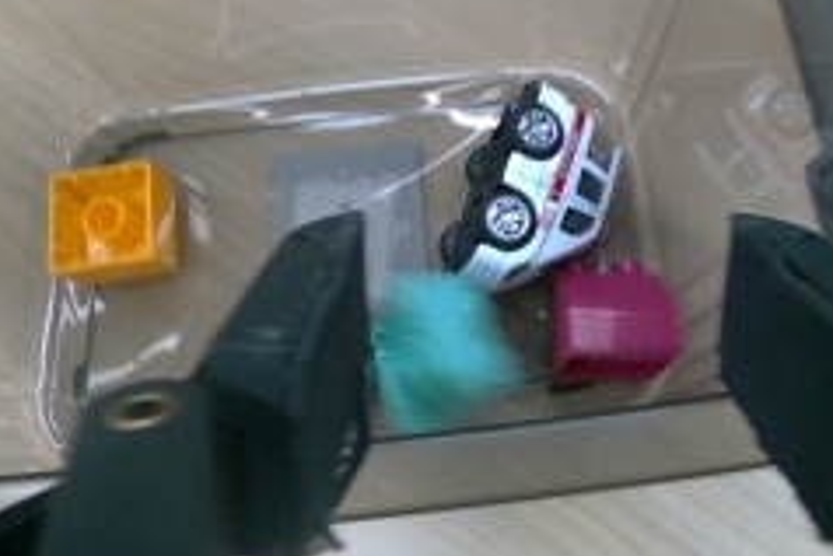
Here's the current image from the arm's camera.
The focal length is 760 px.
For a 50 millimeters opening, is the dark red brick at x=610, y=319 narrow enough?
yep
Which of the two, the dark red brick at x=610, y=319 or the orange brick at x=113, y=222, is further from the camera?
the orange brick
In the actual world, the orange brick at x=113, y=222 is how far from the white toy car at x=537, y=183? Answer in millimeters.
131 millimeters
